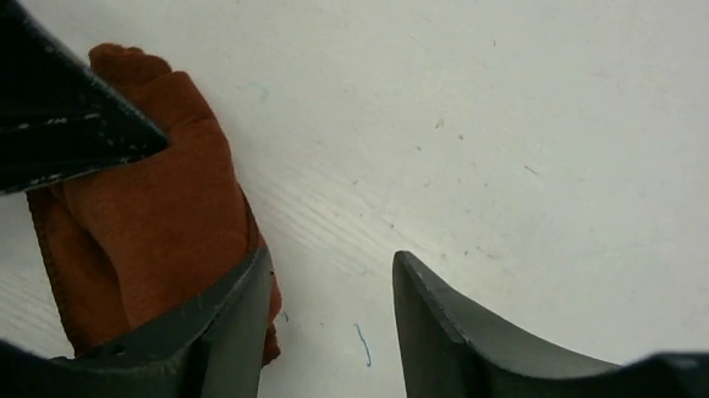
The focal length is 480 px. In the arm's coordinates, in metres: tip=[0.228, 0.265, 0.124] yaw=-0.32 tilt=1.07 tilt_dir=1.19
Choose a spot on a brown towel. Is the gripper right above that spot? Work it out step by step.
Brown towel: at (136, 237)
Going straight down, the gripper lands at: (308, 278)
Error right in the picture ≈ -0.077 m
Error up in the picture ≈ 0.015 m
Picture right, in the arm's axes = (cos(yaw), sin(yaw)) = (cos(-0.32), sin(-0.32)) = (0.949, -0.315)
Picture up, in the arm's axes = (-sin(yaw), cos(yaw)) = (0.315, 0.949)
Move = error right · picture right + error up · picture up = -0.077 · (0.949, -0.315) + 0.015 · (0.315, 0.949) = (-0.068, 0.038) m
New position = tip + move = (0.228, 0.265) + (-0.068, 0.038) = (0.160, 0.303) m
Length of the move = √((-0.068)² + 0.038²) = 0.078 m
Lined up (within 0.02 m)? 0.078 ≥ 0.02, so no
